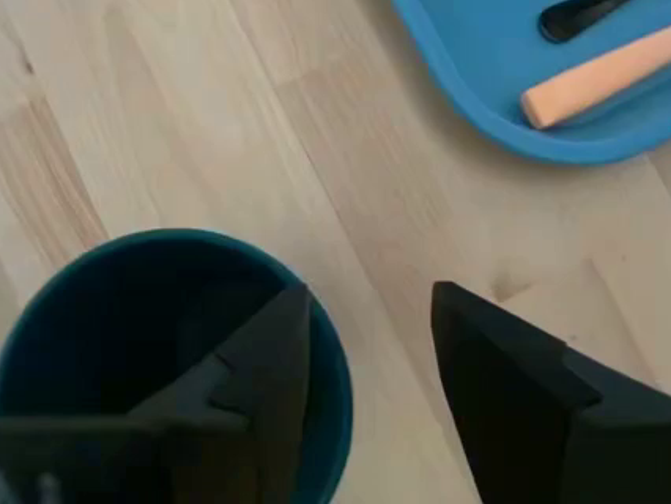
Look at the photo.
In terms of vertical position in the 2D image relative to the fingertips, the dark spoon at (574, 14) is further up.
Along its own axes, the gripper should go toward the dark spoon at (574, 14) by 10.3cm to the right and 6.3cm up.
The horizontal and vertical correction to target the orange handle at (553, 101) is 8.6cm to the right and 2.8cm up.
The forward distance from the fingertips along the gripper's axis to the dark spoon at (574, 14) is 15.7cm.
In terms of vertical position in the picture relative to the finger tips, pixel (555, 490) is further down.
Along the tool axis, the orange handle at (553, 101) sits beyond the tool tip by 12.7cm.
